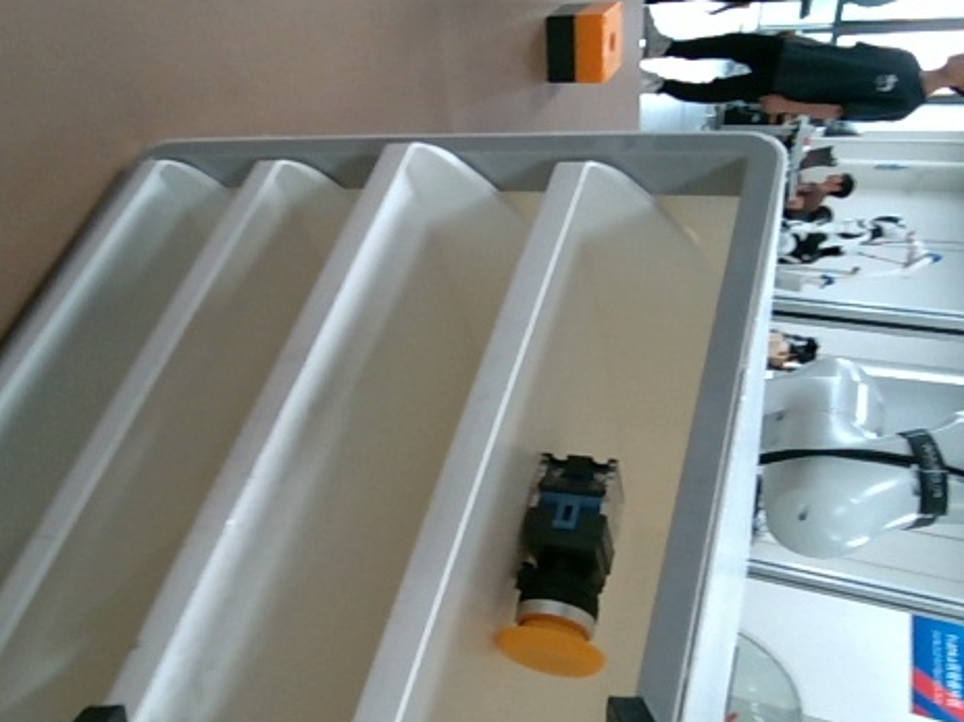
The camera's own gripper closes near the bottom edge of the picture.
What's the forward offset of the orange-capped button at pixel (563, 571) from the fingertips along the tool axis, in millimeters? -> About 119 mm, forward only.
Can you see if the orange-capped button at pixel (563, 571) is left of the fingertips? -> No
